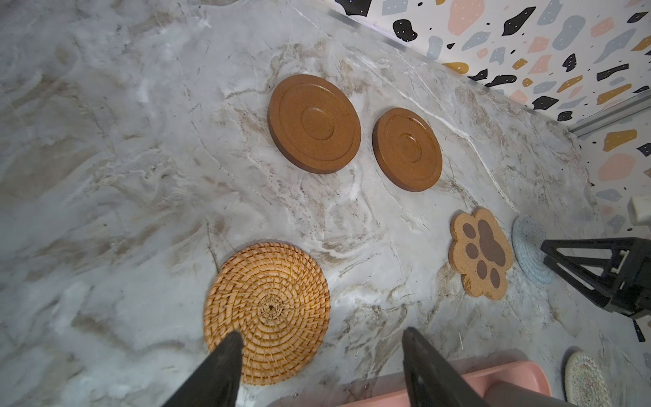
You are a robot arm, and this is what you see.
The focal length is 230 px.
(1) Moving sideways at a steady speed, the pink tray seen at [523, 373] would exit the picture slowest by heading which way, left or right?
Solution: left
(2) For someone facing the lens head-on, which arm, right or left, would have to reach across their body to touch the pink tray seen at [523, 373]?
Solution: right
